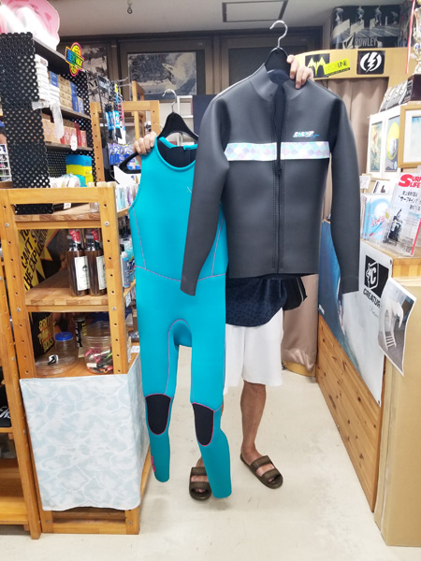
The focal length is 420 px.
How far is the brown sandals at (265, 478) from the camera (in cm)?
217.5
